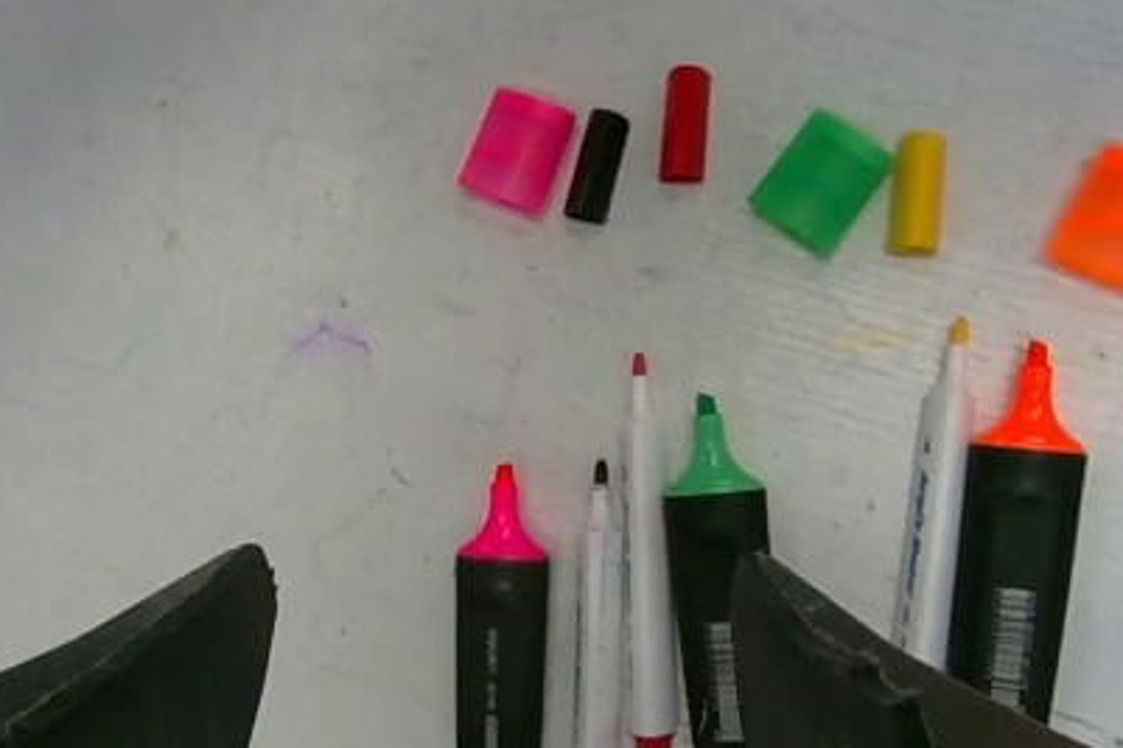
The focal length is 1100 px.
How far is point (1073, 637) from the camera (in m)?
0.281
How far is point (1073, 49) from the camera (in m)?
0.282
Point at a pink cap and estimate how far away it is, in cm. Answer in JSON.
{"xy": [522, 147], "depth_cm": 31.2}
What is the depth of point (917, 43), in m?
0.293
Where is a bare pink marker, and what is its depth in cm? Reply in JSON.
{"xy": [502, 567], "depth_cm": 30.9}
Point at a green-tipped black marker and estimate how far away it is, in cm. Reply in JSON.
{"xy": [715, 505], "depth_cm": 29.1}
